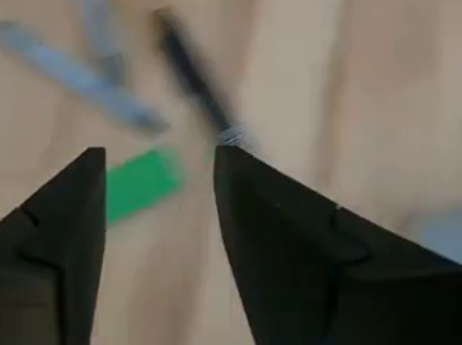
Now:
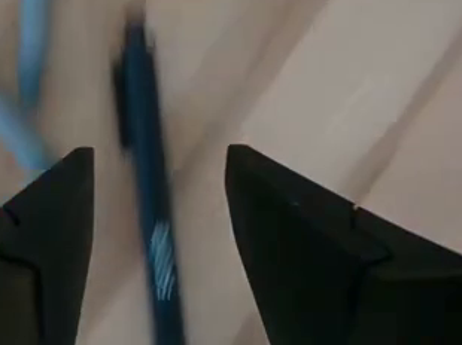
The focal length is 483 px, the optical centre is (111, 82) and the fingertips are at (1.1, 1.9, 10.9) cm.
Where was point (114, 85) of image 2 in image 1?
[165, 51]
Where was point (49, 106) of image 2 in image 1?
[129, 73]
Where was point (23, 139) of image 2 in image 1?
[121, 99]
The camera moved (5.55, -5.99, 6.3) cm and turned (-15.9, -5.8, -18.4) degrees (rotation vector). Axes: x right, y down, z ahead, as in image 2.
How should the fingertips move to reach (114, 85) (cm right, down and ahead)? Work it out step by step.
Match in image 1: (165, 51)
Lens distortion: small
Without the rotation = (165, 51) rotated by (15.9, 5.8, 18.4) degrees = (249, -60)
Disparity in y = -60 - 85 = -145 px
Pixels from centre = -60 - 82 = -142 px
Depth = (focal length · move down - pixels from centre · move ahead) / disparity = (483 · (-5.99) - (-142) · 6.3) / (-145) = (-2893.17 - (-894.6)) / (-145) = -1998.57 / (-145) = 13.8 cm
Right of the camera = (x - centre x) · depth / focal length = (114 - 111) · 13.8 / 483 = 0.1 cm
Down from the camera = (y - centre y) · depth / focal length = (85 - 82) · 13.8 / 483 = 0.1 cm
Offset = (right, down, depth) - fingertips = (0.1, 0.1, 13.8) - (1.1, 1.9, 10.9) = (-1.0, -1.8, 2.9) cm
Would closing now pinch that exact spot? no
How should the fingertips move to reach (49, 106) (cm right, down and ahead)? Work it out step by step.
Match in image 1: (129, 73)
Lens distortion: small
Without the rotation = (129, 73) rotated by (15.9, 5.8, 18.4) degrees = (204, -49)
Disparity in x = 204 - 49 = 155 px
Pixels from centre = 204 - 111 = 93 px
Depth = (focal length · move right - pixels from centre · move ahead) / disparity = (483 · 5.55 - 93 · 6.3) / 155 = (2680.65 - 585.9) / 155 = 2094.75 / 155 = 13.5 cm
Right of the camera = (x - centre x) · depth / focal length = (49 - 111) · 13.5 / 483 = -1.7 cm
Down from the camera = (y - centre y) · depth / focal length = (106 - 82) · 13.5 / 483 = 0.7 cm
Offset = (right, down, depth) - fingertips = (-1.7, 0.7, 13.5) - (1.1, 1.9, 10.9) = (-2.8, -1.2, 2.6) cm
Would closing now pinch that exact spot? no
